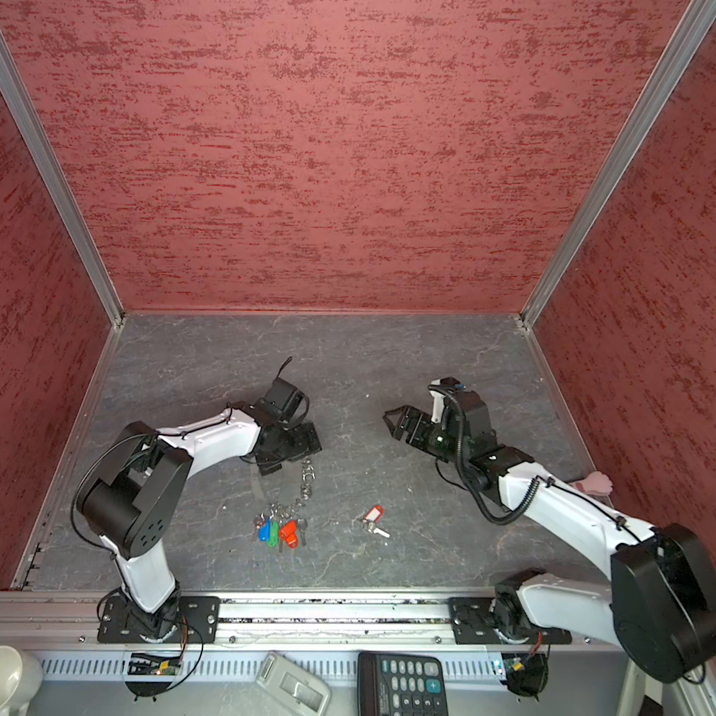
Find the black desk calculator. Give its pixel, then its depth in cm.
(388, 684), 67.5 cm
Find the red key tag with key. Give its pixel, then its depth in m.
(375, 514), 0.872 m
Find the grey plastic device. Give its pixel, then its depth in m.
(301, 689), 0.681 m
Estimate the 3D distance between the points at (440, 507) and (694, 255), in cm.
64.6
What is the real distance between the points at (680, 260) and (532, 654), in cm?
73.9
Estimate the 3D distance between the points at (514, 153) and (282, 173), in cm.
49.4
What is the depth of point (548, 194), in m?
0.99
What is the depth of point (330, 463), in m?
0.94
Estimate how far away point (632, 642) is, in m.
0.46
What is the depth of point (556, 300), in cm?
117.2
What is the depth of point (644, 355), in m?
0.86
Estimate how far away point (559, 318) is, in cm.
115.4
